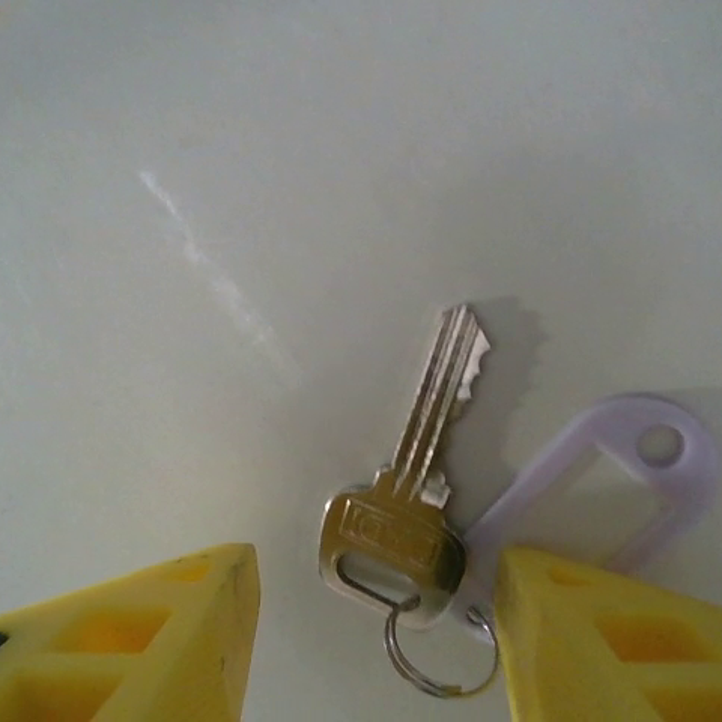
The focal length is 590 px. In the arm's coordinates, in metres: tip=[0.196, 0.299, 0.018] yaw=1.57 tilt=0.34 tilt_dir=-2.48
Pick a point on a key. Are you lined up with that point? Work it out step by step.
Key: pixel (390, 525)
Where the gripper would land: (382, 558)
Error right in the image ≈ 0.001 m
Error up in the image ≈ 0.006 m
Image right, in the arm's axes = (cos(yaw), sin(yaw)) = (cos(1.57), sin(1.57)) = (0.001, 1.000)
Image up, in the arm's axes = (-sin(yaw), cos(yaw)) = (-1.000, 0.001)
Move = error right × image right + error up × image up = 0.001 × (0.001, 1.000) + 0.006 × (-1.000, 0.001) = (-0.006, 0.001) m
Target = tip + move = (0.196, 0.299) + (-0.006, 0.001) = (0.190, 0.300) m
Length of the move = √((-0.006)² + 0.001²) = 0.006 m
Lined up (within 0.02 m)? 0.006 < 0.02, so yes
